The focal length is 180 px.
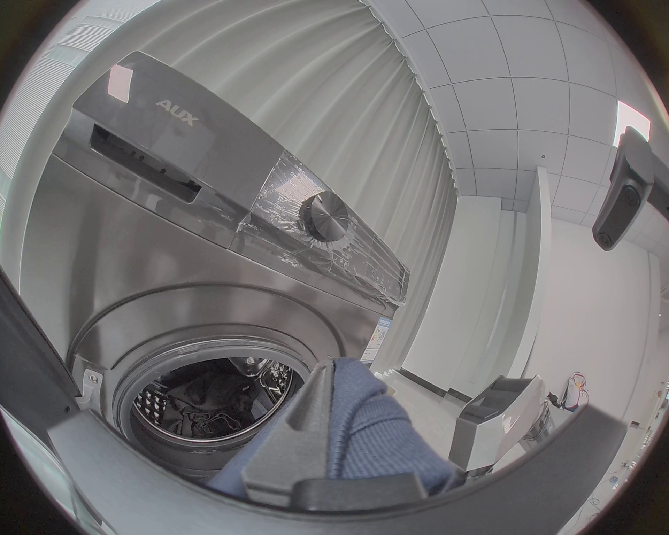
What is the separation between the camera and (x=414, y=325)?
2.169 meters

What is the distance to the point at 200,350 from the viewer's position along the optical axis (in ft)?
0.489

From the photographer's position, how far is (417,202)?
146.5 centimetres

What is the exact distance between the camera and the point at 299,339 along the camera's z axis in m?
0.240

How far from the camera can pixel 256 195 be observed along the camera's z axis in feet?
0.492

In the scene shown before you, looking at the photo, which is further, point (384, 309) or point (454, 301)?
point (454, 301)

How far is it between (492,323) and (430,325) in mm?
820

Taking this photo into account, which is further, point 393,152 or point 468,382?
point 468,382

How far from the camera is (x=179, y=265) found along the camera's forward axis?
0.411 feet

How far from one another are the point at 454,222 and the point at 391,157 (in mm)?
1964

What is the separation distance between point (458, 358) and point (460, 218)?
6.508 feet

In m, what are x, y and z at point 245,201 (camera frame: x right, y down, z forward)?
(-0.077, -0.058, 0.143)

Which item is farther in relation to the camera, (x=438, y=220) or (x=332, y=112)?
(x=438, y=220)

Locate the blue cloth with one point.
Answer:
(380, 424)

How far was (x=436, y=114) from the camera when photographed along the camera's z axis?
1.394 meters

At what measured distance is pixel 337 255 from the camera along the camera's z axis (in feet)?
0.752

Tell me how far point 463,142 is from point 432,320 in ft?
7.432

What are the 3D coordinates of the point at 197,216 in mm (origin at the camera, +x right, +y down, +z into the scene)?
(-113, -42, 126)
